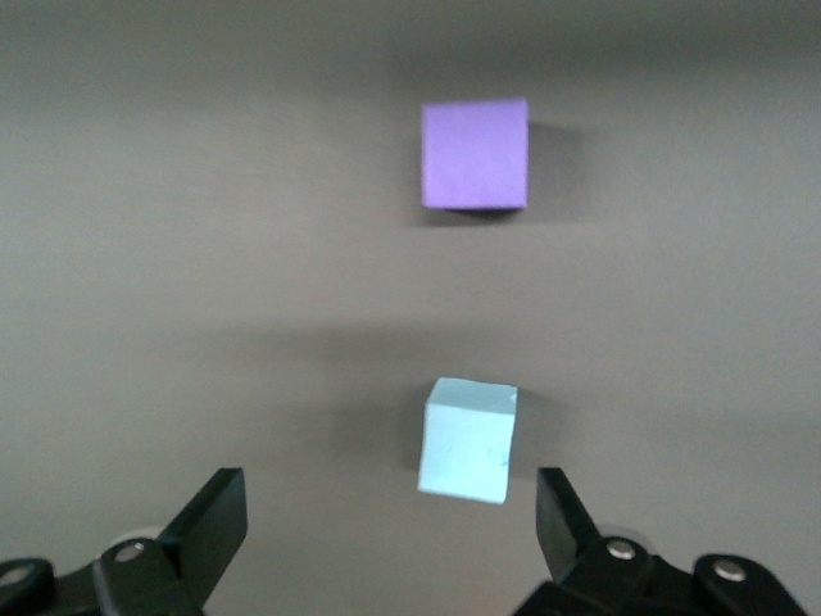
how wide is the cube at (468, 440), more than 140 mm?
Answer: no
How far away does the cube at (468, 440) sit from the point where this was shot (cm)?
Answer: 32.3 cm
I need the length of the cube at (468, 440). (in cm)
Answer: 8.3 cm
